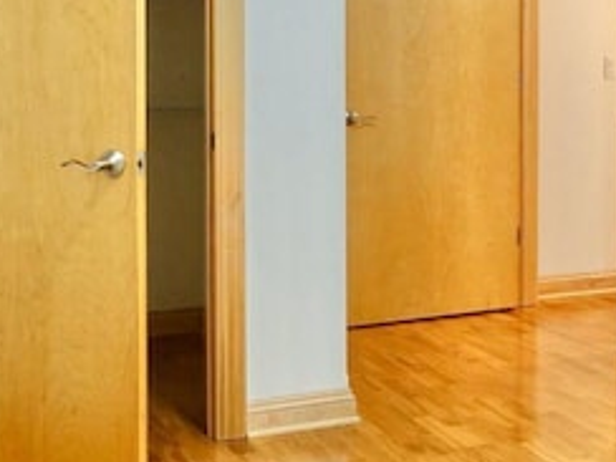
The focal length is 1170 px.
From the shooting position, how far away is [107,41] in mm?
2856

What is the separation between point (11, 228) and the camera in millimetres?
3047

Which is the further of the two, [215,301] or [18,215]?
[215,301]

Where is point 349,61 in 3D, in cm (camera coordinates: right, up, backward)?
(18, 72, -501)

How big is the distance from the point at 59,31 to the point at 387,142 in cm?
237

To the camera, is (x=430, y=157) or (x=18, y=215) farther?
(x=430, y=157)

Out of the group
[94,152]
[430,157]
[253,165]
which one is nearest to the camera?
[94,152]

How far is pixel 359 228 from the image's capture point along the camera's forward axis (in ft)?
16.8

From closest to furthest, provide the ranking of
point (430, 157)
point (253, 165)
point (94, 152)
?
point (94, 152) → point (253, 165) → point (430, 157)

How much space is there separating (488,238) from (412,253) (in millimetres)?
380

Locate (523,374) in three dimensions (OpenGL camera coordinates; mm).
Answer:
(785, -528, -4259)

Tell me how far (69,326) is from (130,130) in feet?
1.69

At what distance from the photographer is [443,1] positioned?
5.11 meters

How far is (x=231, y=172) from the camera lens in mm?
3551

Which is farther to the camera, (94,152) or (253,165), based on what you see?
(253,165)

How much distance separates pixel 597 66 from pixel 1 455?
11.5 ft

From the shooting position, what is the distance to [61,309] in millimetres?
2988

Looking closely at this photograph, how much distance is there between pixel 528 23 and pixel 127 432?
10.1 ft

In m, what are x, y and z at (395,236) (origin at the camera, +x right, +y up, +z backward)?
(0.38, -0.02, -5.14)

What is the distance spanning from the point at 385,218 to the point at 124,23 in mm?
2473

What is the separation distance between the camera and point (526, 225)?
5345 mm

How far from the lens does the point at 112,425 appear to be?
2922 millimetres

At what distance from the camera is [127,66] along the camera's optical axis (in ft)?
9.26
